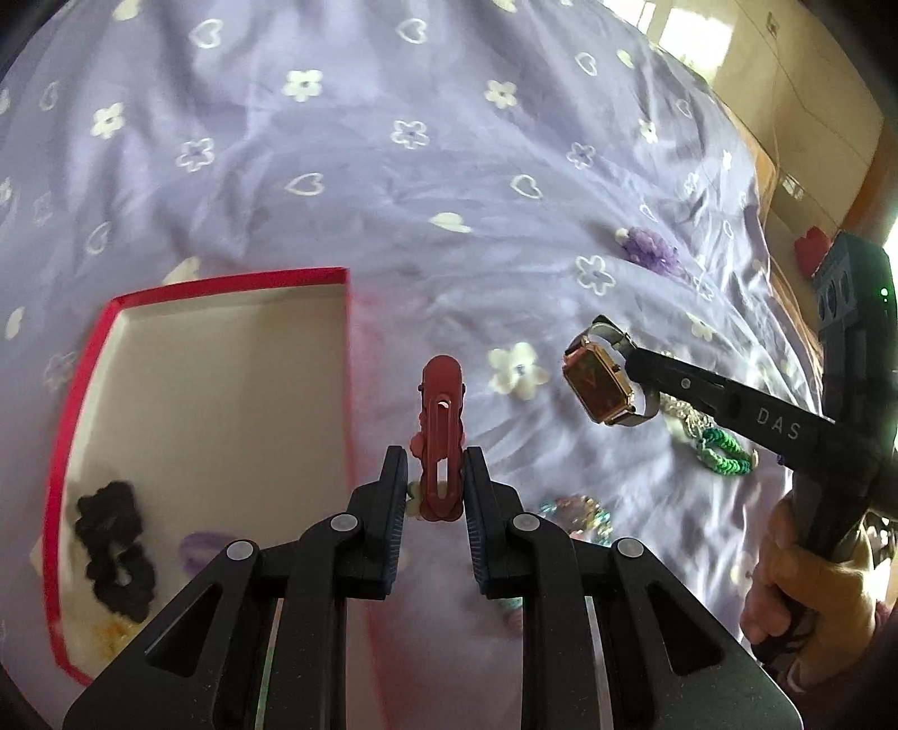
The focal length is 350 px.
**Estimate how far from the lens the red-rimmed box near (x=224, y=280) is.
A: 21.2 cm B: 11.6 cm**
A

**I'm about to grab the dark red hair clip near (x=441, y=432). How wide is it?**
1.9 cm

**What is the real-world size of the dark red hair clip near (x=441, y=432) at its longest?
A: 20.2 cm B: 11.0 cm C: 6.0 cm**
C

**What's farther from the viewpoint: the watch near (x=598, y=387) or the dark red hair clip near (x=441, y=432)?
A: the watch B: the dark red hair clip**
A

